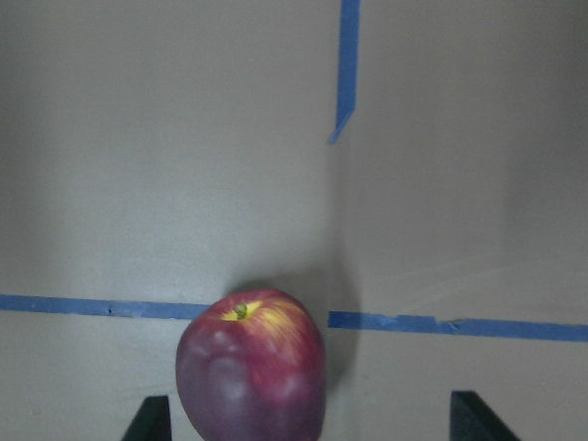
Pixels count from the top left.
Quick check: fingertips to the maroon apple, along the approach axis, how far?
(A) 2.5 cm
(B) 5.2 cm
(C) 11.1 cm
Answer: B
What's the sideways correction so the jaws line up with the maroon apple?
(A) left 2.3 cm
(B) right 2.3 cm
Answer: A
